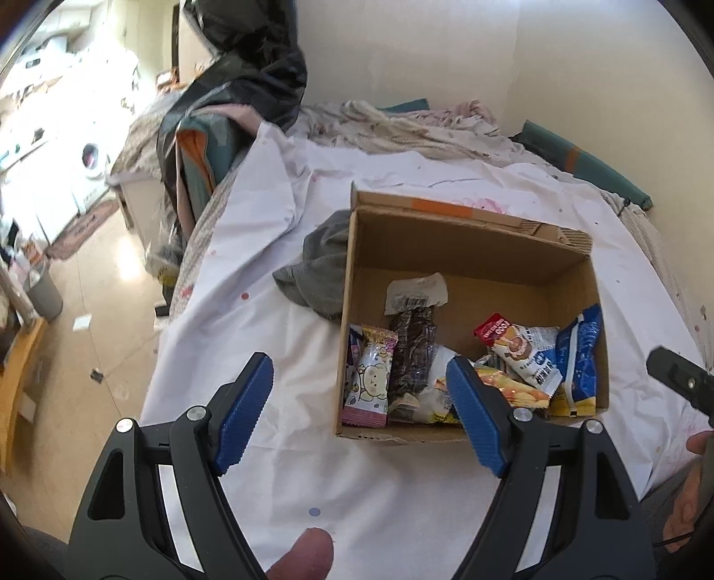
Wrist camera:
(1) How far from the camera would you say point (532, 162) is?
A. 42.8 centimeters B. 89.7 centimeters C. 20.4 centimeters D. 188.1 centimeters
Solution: B
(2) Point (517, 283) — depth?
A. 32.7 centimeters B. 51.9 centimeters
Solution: A
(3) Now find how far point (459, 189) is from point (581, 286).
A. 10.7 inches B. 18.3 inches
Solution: B
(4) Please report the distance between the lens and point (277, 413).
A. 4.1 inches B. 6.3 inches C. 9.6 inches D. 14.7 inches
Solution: C
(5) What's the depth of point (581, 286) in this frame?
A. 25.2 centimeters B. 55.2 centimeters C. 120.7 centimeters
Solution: A
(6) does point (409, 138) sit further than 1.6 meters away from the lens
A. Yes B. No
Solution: B
